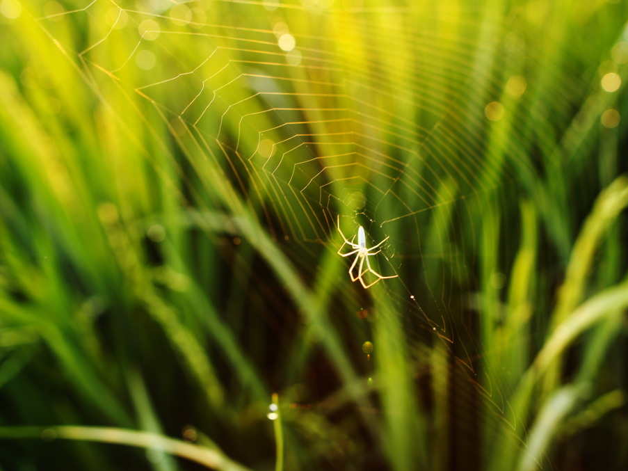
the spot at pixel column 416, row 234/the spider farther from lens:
The spot at pixel column 416, row 234.
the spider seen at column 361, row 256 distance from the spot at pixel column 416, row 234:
5.0 in.
